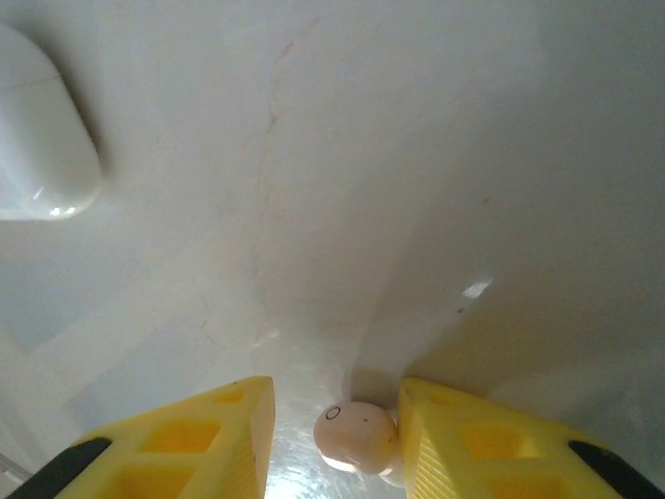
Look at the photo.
The loose pink bud is the target. Which way does the white case seen at (42, 155) have to move in the image to reach it, right or left?
Right.
Gripper should close in on the white case seen at (42, 155). Down or up in the image?
Up.
